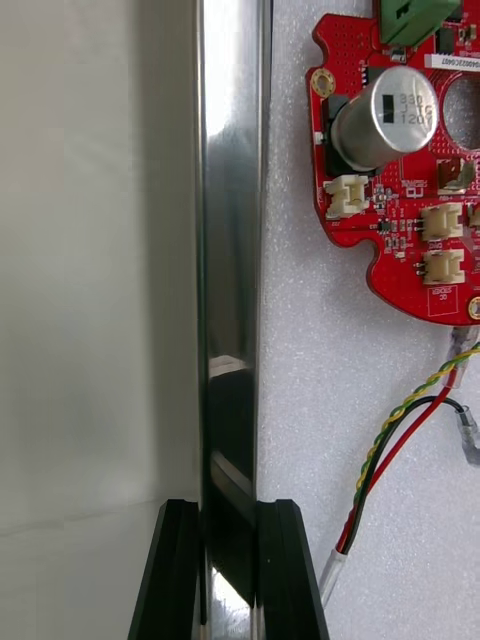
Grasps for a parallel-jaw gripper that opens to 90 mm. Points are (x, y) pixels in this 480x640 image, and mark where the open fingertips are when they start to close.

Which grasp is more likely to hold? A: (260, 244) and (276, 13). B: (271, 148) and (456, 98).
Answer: B

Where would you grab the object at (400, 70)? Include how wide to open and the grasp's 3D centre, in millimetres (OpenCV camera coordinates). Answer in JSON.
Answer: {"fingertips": [[307, 142], [425, 152]], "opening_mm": 38, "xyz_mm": [38, -47, 107]}

